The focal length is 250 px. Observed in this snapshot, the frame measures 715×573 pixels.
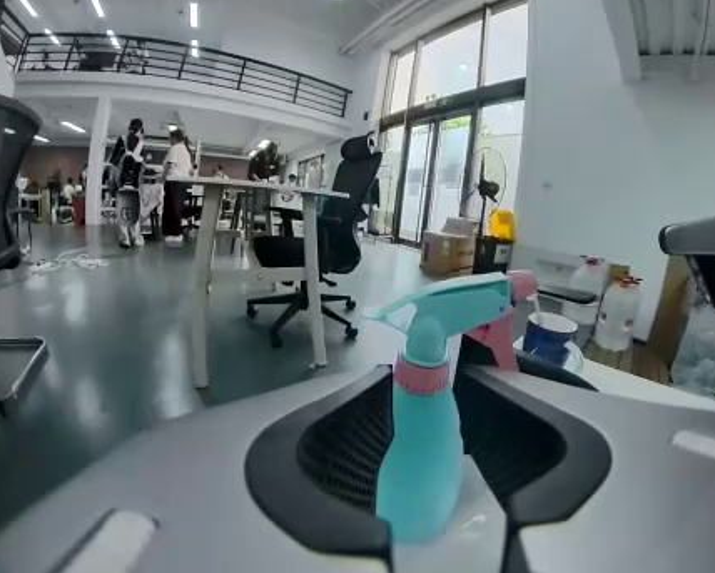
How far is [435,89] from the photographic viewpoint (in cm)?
350.2

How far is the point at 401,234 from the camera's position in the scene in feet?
15.458

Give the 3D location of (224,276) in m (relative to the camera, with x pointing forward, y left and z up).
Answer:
(0.868, 0.458, 0.026)

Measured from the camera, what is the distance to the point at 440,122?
354.4cm

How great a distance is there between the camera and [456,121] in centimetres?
326.6

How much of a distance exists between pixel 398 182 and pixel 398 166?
1.122 feet

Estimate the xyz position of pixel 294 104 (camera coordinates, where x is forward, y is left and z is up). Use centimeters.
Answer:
(465.1, 152.5, 376.2)

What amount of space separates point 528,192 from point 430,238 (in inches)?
51.14

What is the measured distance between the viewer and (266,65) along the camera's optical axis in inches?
166.93

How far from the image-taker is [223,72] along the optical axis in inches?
156.88

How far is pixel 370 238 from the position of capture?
5.245m

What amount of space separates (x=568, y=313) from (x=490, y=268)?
3.506ft

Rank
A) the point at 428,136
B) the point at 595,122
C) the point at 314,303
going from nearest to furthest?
the point at 314,303
the point at 595,122
the point at 428,136

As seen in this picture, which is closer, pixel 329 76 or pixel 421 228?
pixel 421 228

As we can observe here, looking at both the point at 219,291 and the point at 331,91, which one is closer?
the point at 219,291

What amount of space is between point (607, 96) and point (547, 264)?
1940 millimetres

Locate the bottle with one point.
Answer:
(423, 453)

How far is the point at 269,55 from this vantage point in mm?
4199
